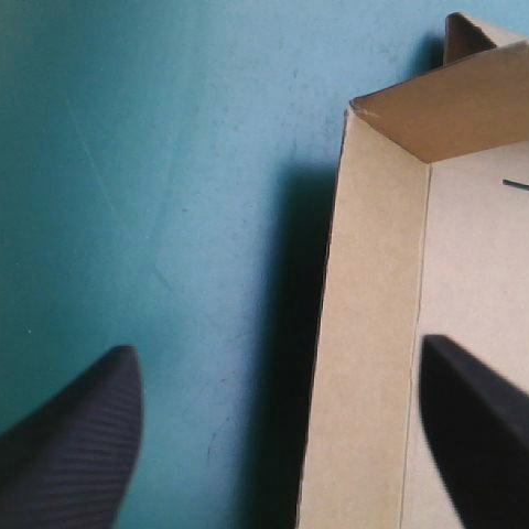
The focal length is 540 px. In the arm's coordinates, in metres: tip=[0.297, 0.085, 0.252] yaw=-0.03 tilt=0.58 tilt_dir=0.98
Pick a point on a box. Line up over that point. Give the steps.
Box: pixel (481, 231)
Where the gripper would land: (163, 338)
Error right in the picture ~ 0.212 m
Error up in the picture ~ 0.061 m
Picture right, in the arm's axes = (cos(yaw), sin(yaw)) = (cos(-0.03), sin(-0.03)) = (1.000, -0.030)
Picture up, in the arm's axes = (-sin(yaw), cos(yaw)) = (0.030, 1.000)
Move = error right * picture right + error up * picture up = 0.212 * (1.000, -0.030) + 0.061 * (0.030, 1.000) = (0.214, 0.055) m
New position = tip + move = (0.297, 0.085) + (0.214, 0.055) = (0.511, 0.140) m
Distance to move = sqrt(0.214**2 + 0.055**2) = 0.221 m
Already lined up (within 0.02 m)? 0.221 >= 0.02, so no
